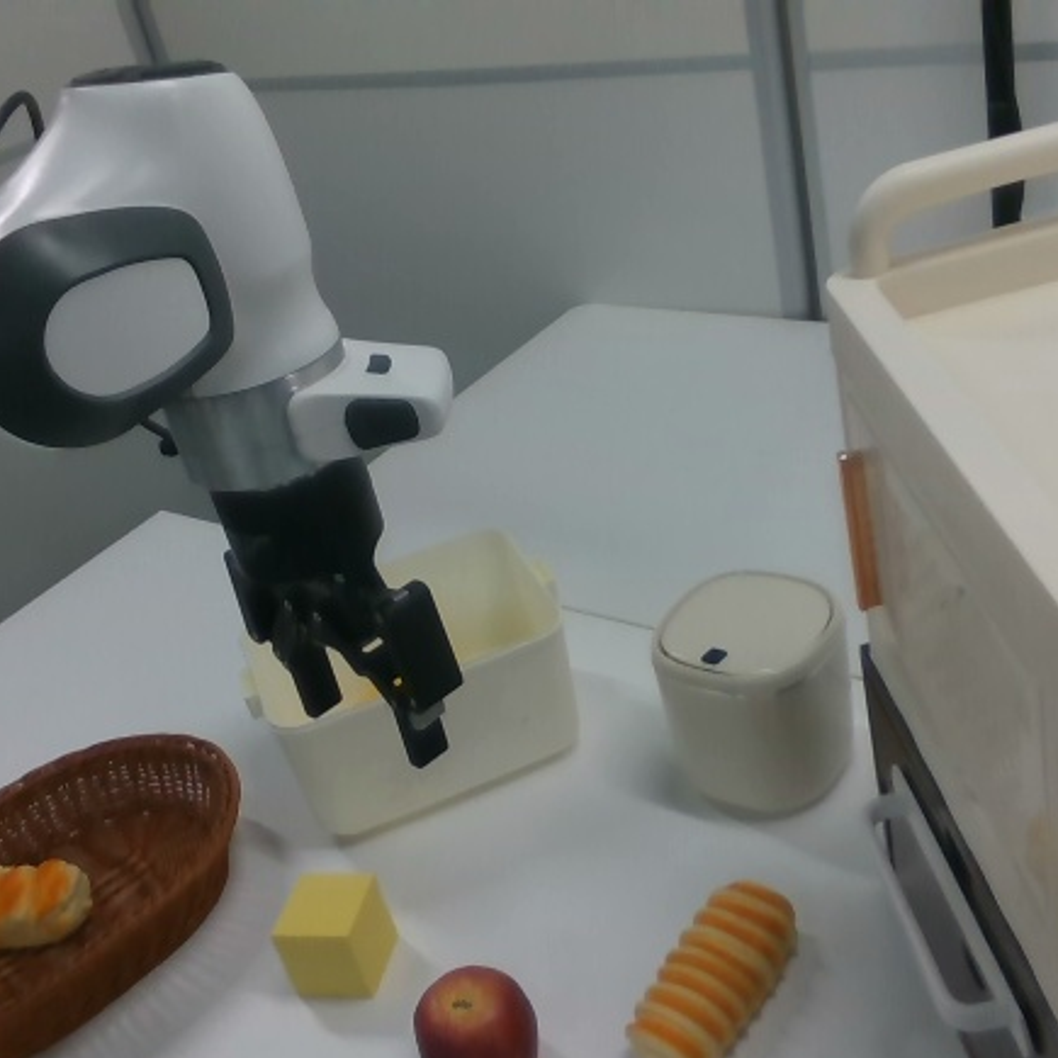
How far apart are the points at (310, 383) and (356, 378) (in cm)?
2.1
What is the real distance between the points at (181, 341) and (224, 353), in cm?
4.1
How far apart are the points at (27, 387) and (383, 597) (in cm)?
20.0
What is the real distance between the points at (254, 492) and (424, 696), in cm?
12.6
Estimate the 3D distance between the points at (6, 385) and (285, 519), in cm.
15.4
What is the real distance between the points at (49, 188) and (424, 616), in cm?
25.0
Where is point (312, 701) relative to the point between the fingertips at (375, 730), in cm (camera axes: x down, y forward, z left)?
-1.4, 2.1, 3.7
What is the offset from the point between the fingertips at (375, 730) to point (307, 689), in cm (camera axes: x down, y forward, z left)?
-2.1, 1.7, 3.9
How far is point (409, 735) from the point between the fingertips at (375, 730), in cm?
5.5
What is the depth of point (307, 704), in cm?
80.5
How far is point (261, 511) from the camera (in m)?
0.679
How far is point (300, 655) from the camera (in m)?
0.796
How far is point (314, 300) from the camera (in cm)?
66.2
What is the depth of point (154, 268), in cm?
57.6
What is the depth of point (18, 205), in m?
0.571
